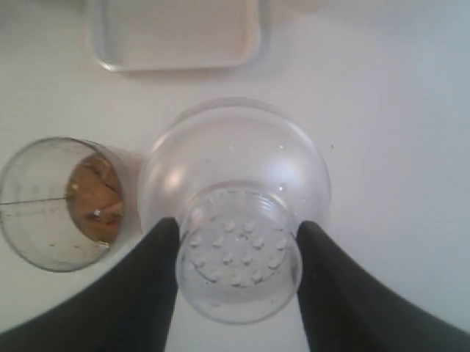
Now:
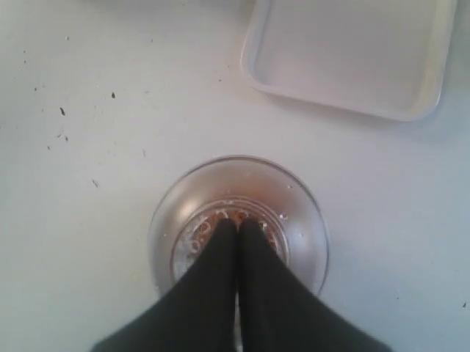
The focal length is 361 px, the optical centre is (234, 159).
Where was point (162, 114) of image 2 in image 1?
[38, 120]
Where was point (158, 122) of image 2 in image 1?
[37, 129]
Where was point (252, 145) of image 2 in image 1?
[121, 126]
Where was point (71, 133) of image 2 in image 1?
out of view
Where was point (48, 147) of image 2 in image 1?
out of view
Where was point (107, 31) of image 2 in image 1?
out of view
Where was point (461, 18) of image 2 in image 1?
out of view
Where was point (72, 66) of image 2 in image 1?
out of view
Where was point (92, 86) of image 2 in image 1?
out of view
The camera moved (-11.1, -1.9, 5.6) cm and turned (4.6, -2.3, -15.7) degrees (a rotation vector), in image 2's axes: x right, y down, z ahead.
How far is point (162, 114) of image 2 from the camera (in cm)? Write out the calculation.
In image 1: (38, 120)
Lens distortion: small
Without the rotation = (38, 120) rotated by (-4.6, 2.3, 15.7) degrees = (72, 101)
Parallax in x = 72 - 162 = -90 px
Pixels from centre = 72 - 234 = -162 px
Depth = (focal length * move right - pixels from centre * move ahead) / parallax = (361 * (-11.1) - (-162) * 5.6) / (-90) = (-4007.1 - (-907.2)) / (-90) = -3099.9 / (-90) = 34.4 cm
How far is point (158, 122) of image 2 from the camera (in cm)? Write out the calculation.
In image 1: (37, 129)
Lens distortion: small
Without the rotation = (37, 129) rotated by (-4.6, 2.3, 15.7) degrees = (68, 109)
Parallax in x = 68 - 158 = -90 px
Pixels from centre = 68 - 234 = -166 px
Depth = (focal length * move right - pixels from centre * move ahead) / parallax = (361 * (-11.1) - (-166) * 5.6) / (-90) = (-4007.1 - (-929.6)) / (-90) = -3077.5 / (-90) = 34.2 cm
